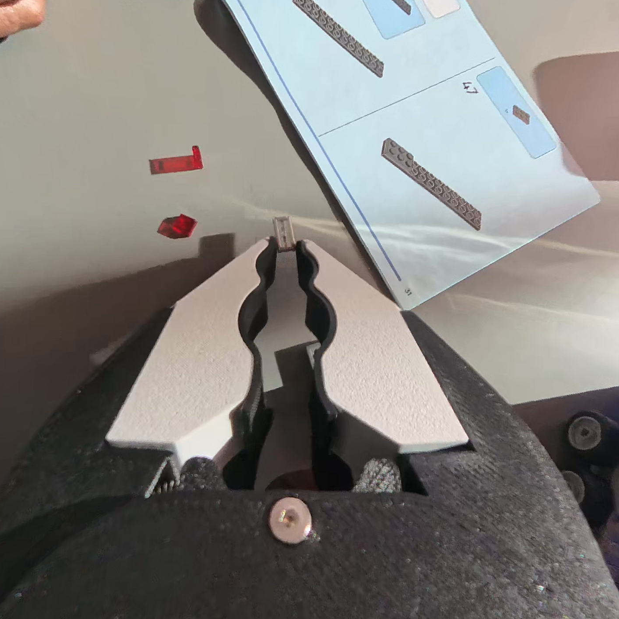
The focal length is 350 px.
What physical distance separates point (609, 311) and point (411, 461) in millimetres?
177

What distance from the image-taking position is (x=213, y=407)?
71 mm

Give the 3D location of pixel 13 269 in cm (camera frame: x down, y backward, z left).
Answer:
(-1.8, -14.6, 12.8)

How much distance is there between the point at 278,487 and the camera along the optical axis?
15.3cm

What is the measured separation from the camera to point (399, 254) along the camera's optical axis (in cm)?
17.1

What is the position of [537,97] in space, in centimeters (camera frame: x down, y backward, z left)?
(-11.8, -19.3, -12.6)

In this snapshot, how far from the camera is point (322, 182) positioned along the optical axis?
0.170 metres

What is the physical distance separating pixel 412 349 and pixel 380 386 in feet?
0.050

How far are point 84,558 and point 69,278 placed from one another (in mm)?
134

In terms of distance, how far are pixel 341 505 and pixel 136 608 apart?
28 mm

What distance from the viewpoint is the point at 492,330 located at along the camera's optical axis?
0.572ft

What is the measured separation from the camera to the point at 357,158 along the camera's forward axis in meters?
0.173

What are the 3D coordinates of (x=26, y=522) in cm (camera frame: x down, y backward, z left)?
(3.2, -5.4, 4.2)

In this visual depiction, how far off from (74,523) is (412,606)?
0.158ft

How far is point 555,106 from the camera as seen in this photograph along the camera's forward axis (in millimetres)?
194

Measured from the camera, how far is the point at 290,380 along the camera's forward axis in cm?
15.8

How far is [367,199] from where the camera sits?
17.1 centimetres

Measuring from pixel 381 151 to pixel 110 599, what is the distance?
18.5cm
